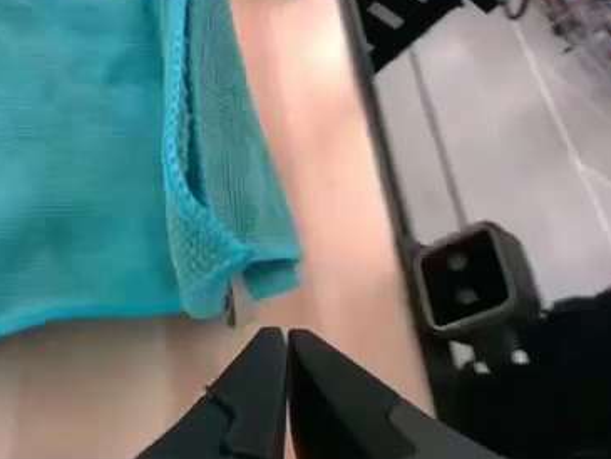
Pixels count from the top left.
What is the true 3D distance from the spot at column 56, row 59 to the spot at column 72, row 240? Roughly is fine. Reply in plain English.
The real-world distance between the spot at column 56, row 59 and the spot at column 72, row 240 is approximately 0.08 m.
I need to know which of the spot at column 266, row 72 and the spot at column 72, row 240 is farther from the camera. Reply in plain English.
Comparing the spot at column 72, row 240 and the spot at column 266, row 72, the more distant object is the spot at column 266, row 72.
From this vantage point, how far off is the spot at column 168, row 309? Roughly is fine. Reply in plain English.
From the lens, the spot at column 168, row 309 is about 0.18 m away.
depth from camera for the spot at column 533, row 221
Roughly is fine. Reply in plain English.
The depth of the spot at column 533, row 221 is 2.73 m.
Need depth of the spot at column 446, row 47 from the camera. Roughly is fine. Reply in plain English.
In camera coordinates, the spot at column 446, row 47 has a depth of 3.07 m.
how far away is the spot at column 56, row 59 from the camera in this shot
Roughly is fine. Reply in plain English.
The image puts the spot at column 56, row 59 at a depth of 0.20 m.
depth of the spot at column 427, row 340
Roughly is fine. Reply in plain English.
Along the camera's viewing axis, the spot at column 427, row 340 is 0.27 m out.
